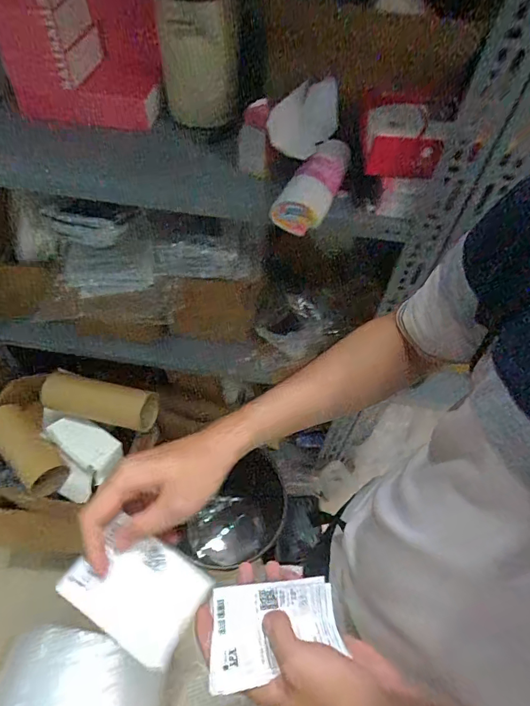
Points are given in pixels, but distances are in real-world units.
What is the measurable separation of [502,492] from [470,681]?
13.8cm

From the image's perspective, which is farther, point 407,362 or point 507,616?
point 407,362

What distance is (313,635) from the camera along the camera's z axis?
0.380 m

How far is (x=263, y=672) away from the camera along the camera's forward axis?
347 millimetres

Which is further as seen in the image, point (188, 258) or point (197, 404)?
point (197, 404)

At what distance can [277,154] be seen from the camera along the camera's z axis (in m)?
0.674

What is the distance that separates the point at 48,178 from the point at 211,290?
441mm

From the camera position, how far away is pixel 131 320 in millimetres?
983

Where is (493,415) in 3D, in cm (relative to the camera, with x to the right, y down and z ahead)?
(16.3, 4.5, 30.8)

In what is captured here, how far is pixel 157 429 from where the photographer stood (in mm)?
1049

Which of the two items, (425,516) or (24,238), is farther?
(24,238)

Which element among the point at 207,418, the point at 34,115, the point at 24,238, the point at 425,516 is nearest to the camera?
the point at 425,516

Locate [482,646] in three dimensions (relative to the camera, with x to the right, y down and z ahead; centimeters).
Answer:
(15.1, 20.4, 29.9)

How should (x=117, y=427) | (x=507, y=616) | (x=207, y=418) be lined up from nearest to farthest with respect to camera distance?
(x=507, y=616) → (x=117, y=427) → (x=207, y=418)

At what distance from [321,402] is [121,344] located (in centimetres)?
72.9

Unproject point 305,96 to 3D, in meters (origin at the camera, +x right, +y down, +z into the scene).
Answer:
(0.060, -0.383, 0.643)

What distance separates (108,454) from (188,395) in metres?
0.232

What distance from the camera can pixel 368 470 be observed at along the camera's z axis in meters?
1.371

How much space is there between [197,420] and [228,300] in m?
0.318

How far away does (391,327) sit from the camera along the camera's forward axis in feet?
1.526

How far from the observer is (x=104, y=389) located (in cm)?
100.7

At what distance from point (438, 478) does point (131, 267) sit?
0.716 meters

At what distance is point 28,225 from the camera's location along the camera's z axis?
0.876m
